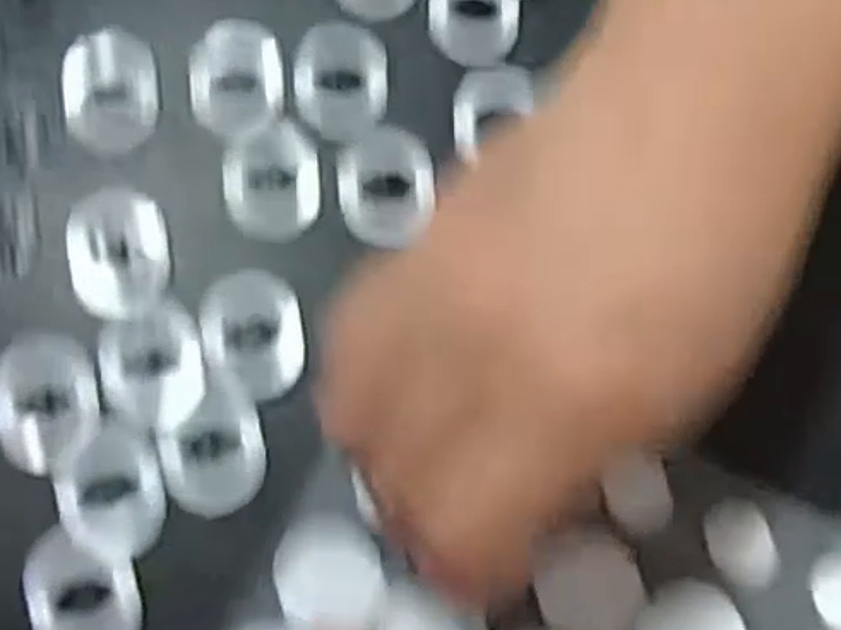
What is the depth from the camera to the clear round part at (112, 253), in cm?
28.8
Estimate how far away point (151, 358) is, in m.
0.279
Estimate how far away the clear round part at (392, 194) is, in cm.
29.8
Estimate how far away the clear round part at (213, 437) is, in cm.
27.9
